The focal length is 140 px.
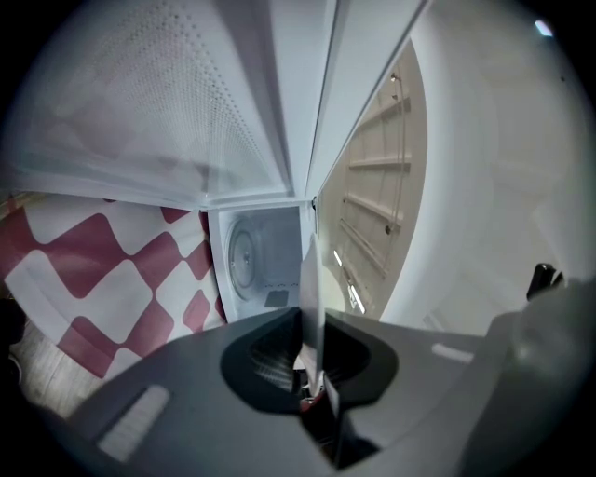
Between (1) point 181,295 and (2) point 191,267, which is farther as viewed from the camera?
(2) point 191,267

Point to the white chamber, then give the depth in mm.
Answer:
(265,256), 536 mm

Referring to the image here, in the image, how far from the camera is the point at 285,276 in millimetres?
553

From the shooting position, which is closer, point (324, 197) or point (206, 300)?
point (206, 300)

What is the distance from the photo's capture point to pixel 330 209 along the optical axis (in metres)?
5.344

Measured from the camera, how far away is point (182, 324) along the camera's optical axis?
0.591ft

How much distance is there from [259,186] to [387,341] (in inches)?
8.21

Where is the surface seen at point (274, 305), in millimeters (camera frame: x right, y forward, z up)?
(-80, 400, -209)

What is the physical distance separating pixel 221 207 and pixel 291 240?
316 millimetres

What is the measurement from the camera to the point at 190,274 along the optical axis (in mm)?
230

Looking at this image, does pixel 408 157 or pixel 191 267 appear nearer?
pixel 191 267

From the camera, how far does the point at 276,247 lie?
538 mm

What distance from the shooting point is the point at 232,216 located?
1.059 ft

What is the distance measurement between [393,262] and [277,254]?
1.654 meters

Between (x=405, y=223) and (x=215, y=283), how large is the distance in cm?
171.4

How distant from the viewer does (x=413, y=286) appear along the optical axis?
161.4cm

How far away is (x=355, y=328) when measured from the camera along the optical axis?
0.068m

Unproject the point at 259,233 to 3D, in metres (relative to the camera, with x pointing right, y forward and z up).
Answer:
(-0.158, 0.526, 0.013)
